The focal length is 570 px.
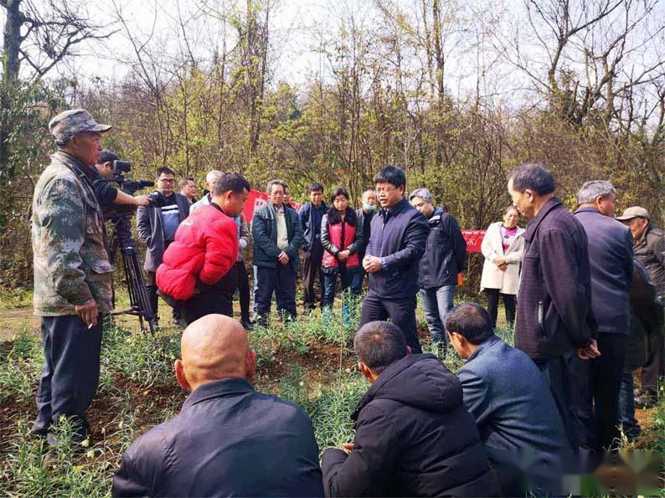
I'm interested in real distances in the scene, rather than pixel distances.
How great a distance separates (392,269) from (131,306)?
2.68 meters

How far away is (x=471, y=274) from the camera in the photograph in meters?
11.1

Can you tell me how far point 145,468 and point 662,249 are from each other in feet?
18.2

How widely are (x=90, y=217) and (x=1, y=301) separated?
20.8 feet

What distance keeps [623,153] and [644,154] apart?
0.46 metres

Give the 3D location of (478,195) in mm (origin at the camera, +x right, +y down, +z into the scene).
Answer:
(2948, -1081, 11406)

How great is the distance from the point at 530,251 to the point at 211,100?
911 centimetres

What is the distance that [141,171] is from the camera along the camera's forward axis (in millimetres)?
11320

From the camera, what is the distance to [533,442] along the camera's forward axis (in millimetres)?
2580

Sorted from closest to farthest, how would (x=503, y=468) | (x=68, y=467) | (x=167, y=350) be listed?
(x=503, y=468) → (x=68, y=467) → (x=167, y=350)

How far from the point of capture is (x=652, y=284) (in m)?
4.74

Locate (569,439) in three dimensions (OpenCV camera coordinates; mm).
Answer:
(1401, 1126, 3336)

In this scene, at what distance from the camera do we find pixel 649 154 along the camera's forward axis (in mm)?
11531

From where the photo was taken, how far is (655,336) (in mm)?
5023

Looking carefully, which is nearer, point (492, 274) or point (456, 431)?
point (456, 431)

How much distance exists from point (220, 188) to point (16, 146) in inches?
266

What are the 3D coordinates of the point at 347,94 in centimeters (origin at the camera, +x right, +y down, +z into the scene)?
(29, -304, 1109)

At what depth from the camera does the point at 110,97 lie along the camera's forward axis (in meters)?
13.6

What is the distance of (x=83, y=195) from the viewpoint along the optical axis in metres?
3.29

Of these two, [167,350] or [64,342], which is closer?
[64,342]

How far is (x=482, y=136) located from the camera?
37.5ft

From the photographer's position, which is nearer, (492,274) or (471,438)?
(471,438)

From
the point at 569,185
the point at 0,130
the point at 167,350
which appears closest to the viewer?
the point at 167,350
